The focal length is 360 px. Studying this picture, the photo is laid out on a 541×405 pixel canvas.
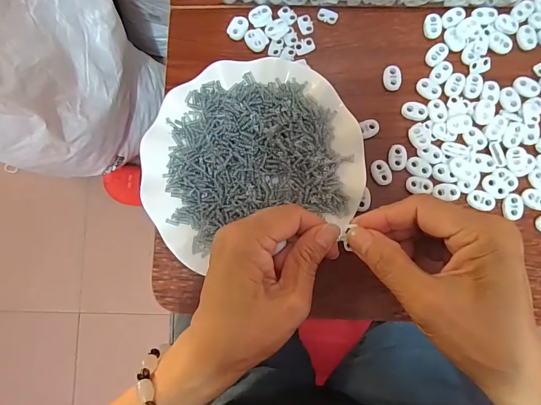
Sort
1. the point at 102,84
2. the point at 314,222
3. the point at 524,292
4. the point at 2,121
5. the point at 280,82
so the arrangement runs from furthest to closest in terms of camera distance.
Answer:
the point at 102,84 > the point at 2,121 > the point at 280,82 > the point at 314,222 > the point at 524,292

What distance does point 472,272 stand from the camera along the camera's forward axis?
186mm

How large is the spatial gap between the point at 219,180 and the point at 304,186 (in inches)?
2.87

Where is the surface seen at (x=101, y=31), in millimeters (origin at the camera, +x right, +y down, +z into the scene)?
(-285, -290, 611)

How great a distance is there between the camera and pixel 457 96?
312mm

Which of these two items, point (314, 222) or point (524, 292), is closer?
point (524, 292)

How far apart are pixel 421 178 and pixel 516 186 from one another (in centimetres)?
7.7

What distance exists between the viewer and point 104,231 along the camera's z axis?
88.5 cm

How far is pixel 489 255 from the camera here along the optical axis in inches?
7.11

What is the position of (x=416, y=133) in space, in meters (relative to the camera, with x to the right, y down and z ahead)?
(0.126, -0.060, 0.308)

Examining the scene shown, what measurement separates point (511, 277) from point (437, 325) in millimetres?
45

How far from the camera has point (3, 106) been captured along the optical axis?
476 millimetres

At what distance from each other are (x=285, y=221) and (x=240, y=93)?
145 millimetres

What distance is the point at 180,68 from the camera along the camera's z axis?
0.34 metres

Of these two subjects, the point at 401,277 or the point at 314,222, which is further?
the point at 314,222

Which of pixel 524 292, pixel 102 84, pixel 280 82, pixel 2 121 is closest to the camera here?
pixel 524 292

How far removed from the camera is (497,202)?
30.0 cm

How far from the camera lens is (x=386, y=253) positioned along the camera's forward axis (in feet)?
0.68

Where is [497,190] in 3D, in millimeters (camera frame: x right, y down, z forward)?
(193, -10, 300)

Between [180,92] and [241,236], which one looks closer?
[241,236]

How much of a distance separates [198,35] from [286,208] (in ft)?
0.71

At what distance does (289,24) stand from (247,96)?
88 mm

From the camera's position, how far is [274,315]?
0.20 m
